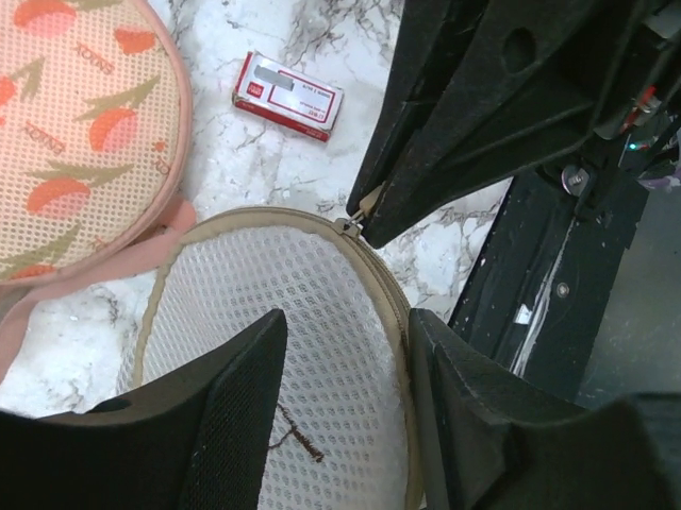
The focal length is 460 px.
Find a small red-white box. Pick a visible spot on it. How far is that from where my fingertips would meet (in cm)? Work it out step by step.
Where the fingertips would meet: at (346, 318), depth ~ 14.9 cm
Small red-white box: at (281, 95), depth ~ 32.0 cm
Ahead = object depth - fingertip depth = 32.0 - 14.9 = 17.1 cm
Right of the fingertips ~ -5.4 cm
Down from the fingertips ~ -13.4 cm
Total distance = sqrt(ahead**2 + right**2 + down**2) = sqrt(17.1**2 + (-5.4)**2 + (-13.4)**2) = 22.4 cm
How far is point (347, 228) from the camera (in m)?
0.15
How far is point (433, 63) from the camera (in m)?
0.12
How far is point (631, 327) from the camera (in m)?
0.40
